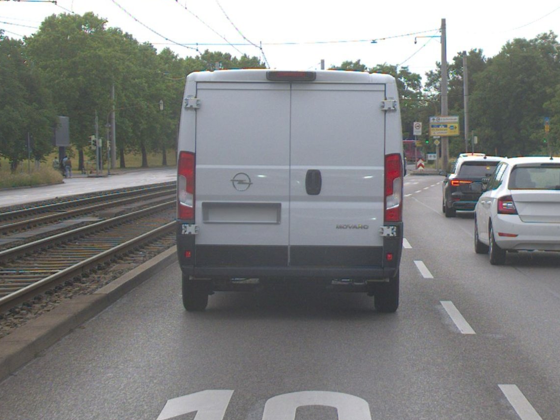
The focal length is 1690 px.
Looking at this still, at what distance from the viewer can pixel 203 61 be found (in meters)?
14.3

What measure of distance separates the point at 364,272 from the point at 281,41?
6.74ft

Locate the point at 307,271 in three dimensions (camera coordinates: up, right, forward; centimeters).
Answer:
(-52, 23, 1436)

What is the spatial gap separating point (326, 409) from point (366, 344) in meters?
3.60

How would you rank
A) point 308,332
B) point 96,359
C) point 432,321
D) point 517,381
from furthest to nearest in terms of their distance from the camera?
point 432,321 > point 308,332 > point 96,359 > point 517,381

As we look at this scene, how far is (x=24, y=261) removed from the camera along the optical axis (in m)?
23.1

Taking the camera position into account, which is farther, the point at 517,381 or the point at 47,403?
the point at 517,381

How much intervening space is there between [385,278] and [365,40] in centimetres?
200

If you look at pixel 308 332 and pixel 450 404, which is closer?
pixel 450 404

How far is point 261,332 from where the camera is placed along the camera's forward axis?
45.7 ft

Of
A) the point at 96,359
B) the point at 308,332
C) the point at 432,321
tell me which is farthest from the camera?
the point at 432,321

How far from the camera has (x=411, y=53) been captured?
14.1 m

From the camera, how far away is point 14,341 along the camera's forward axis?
12755 mm

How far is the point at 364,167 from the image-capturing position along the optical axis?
563 inches

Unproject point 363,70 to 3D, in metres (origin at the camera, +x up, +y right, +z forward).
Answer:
(1.17, 0.71, 14.27)

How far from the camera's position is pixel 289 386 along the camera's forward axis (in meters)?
10.9

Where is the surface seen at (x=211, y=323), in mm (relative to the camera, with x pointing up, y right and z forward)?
(-969, -584, 14592)

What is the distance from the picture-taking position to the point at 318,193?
1427cm

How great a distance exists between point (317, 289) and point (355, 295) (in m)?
0.99

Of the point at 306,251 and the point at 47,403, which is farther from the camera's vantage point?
the point at 306,251

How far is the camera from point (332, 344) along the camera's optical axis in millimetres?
13202

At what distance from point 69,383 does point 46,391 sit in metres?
0.39

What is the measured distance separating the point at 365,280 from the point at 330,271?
1.04 ft
